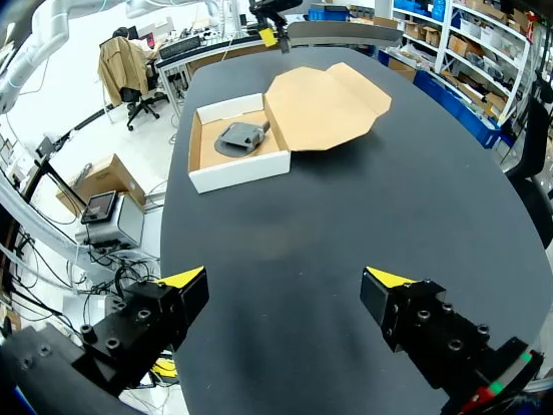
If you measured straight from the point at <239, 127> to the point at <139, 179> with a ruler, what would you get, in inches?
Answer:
59.8 inches
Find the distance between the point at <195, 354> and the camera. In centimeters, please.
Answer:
17.8 centimeters
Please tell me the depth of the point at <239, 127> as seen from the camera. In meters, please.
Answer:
0.359 meters
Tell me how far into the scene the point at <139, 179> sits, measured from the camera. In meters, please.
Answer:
1.453 meters
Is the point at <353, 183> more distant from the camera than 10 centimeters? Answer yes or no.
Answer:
yes
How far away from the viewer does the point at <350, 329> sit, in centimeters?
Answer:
18.3 centimeters
